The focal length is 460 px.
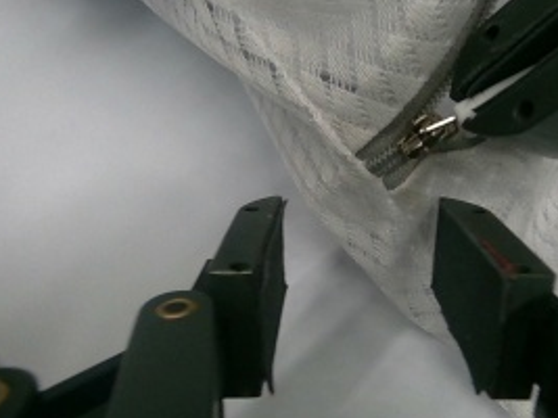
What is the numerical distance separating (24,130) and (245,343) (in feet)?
0.392

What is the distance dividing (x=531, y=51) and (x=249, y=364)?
2.61 inches

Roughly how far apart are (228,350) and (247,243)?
0.055 feet

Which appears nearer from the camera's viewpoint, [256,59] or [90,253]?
[256,59]

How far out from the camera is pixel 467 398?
11.1 centimetres

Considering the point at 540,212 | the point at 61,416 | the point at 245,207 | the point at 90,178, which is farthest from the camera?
the point at 90,178

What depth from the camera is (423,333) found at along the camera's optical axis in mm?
118

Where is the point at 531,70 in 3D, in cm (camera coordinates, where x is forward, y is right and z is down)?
(6.6, 3.9, -2.1)

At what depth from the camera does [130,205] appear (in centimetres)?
13.8

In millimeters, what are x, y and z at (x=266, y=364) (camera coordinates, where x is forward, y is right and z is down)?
(69, -2, 24)

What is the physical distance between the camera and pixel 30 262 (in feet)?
0.443

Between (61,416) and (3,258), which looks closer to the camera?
(61,416)

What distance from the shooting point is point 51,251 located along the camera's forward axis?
0.135m

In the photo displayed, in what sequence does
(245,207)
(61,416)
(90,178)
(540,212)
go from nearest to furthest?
1. (61,416)
2. (245,207)
3. (540,212)
4. (90,178)

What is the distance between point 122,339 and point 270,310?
0.067m

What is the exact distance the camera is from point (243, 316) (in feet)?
0.215

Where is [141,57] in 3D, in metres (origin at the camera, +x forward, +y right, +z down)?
(0.153, -0.045, -0.050)

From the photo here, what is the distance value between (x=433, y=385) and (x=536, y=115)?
0.077 m

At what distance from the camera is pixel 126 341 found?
125mm

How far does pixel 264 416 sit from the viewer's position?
116 mm

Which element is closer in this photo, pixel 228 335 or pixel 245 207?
pixel 228 335

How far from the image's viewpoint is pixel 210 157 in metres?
0.140

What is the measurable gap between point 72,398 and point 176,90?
0.354 feet
